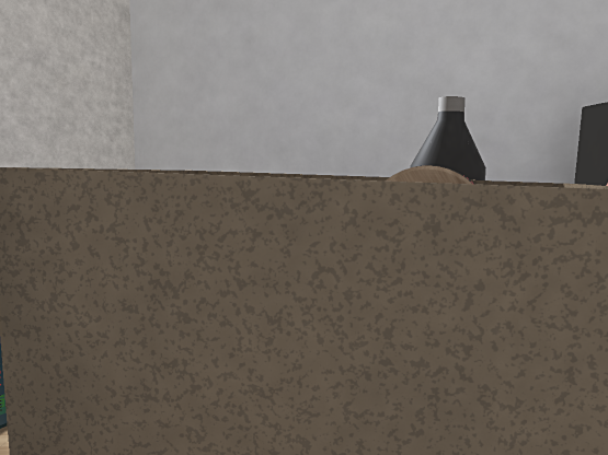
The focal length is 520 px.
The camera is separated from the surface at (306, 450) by 227mm.
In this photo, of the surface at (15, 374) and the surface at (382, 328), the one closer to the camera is the surface at (382, 328).
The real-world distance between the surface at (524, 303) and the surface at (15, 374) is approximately 240mm.
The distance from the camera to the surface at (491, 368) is 203mm.
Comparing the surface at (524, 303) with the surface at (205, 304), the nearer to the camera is the surface at (524, 303).
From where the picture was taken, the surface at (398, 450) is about 216mm away.
